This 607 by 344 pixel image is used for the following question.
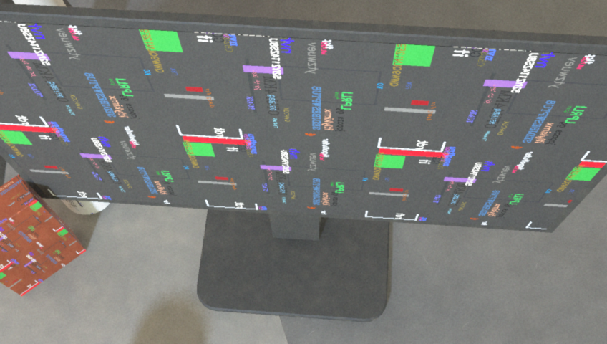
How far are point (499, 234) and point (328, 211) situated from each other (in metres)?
0.248

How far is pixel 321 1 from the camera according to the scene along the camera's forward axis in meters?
0.990

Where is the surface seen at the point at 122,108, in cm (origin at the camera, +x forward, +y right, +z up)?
(54.8, -14.0, 4.9)

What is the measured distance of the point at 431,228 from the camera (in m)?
0.853

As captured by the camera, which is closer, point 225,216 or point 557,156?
point 557,156

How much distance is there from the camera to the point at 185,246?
0.848 metres

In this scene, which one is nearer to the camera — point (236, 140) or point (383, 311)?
point (236, 140)

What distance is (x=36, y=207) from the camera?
2.316ft

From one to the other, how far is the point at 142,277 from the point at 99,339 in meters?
0.083

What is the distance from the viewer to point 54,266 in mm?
824

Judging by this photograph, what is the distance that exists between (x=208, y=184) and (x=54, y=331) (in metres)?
0.290

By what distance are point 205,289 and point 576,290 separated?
16.89 inches

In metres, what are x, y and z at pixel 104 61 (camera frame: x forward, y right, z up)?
(0.487, -0.137, 0.076)

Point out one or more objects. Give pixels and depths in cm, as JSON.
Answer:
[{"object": "box", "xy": [31, 238], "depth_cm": 74.4}]

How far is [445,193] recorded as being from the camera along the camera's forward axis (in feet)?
2.136

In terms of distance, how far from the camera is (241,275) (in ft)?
2.697

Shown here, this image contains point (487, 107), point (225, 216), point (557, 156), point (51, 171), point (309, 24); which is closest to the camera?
point (309, 24)

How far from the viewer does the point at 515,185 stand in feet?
2.047
